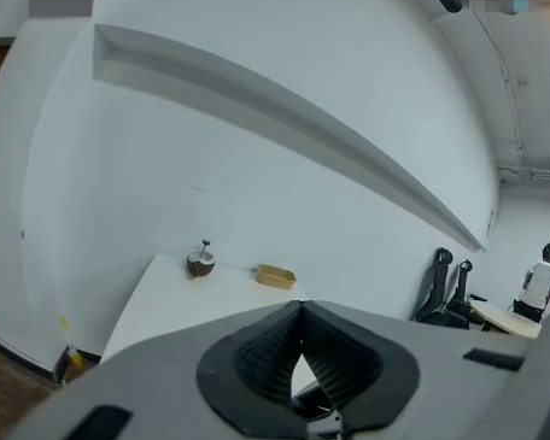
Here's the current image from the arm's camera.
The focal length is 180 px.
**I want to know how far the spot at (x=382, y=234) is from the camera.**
115cm

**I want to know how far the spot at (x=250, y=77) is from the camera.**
59cm

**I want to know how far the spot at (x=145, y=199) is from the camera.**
66cm

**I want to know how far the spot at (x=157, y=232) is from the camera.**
70cm

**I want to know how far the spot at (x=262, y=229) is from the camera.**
84cm

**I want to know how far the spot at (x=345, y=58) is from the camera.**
65cm

